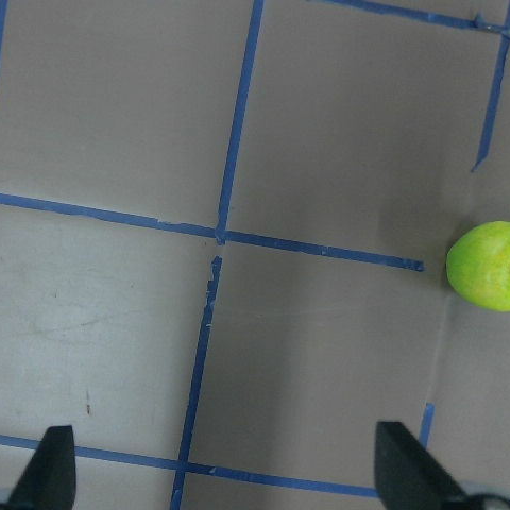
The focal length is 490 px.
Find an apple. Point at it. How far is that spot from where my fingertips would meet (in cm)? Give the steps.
Where the fingertips would meet: at (221, 433), depth ≈ 16.0 cm
Apple: at (483, 260), depth ≈ 43.3 cm
Forward = object depth − fingertip depth = 43.3 − 16.0 = 27.3 cm
Right of the fingertips ≈ 25.2 cm
Down from the fingertips ≈ -5.4 cm
Total distance = √(forward² + right² + down²) = √(27.3² + 25.2² + (-5.4)²) = 37.5 cm
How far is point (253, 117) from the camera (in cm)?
47.6
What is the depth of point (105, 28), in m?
0.47
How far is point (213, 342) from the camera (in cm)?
49.1
